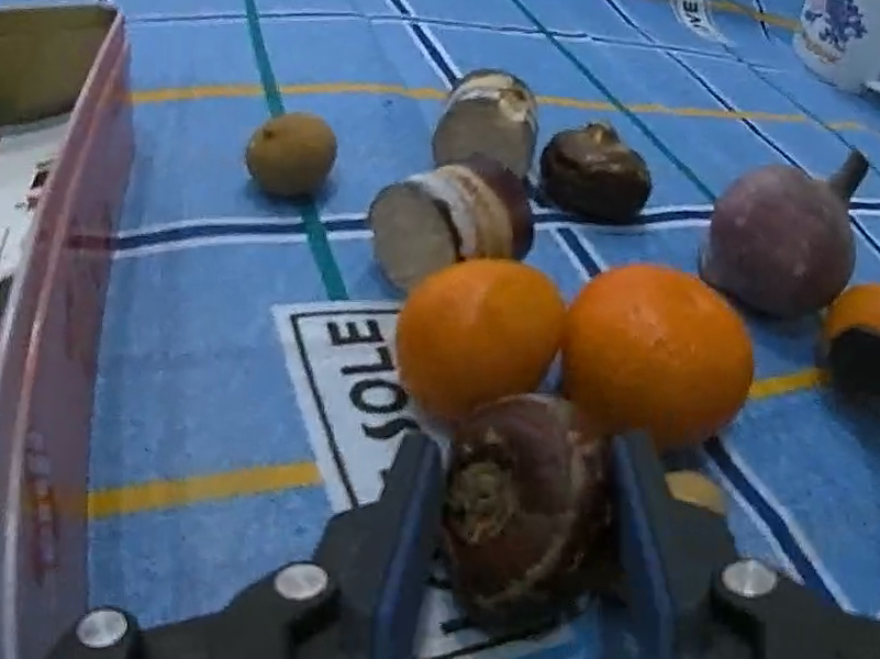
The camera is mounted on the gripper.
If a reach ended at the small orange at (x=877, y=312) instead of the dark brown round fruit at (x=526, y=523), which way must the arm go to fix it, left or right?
left
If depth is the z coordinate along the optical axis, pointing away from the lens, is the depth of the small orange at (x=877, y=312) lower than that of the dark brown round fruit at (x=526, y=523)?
no
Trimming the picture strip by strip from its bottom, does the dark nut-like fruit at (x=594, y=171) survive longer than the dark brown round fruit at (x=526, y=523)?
yes
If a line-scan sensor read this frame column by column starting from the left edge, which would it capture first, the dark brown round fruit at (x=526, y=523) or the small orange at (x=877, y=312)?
the dark brown round fruit
